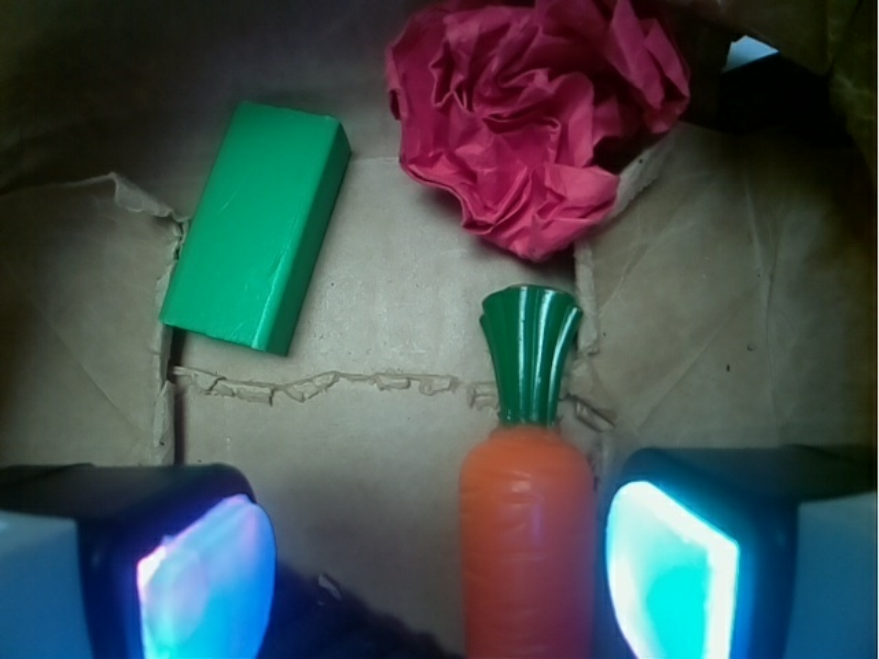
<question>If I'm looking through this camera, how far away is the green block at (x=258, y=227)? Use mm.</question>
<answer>108</answer>
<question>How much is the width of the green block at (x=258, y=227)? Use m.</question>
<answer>0.031</answer>
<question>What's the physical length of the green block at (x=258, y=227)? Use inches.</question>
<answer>2.4</answer>
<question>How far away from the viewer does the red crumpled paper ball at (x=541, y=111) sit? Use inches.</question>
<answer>3.6</answer>
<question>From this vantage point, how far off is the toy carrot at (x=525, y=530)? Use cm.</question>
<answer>8.5</answer>
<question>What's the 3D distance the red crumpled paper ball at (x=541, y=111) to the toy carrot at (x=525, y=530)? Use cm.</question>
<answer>8.4</answer>
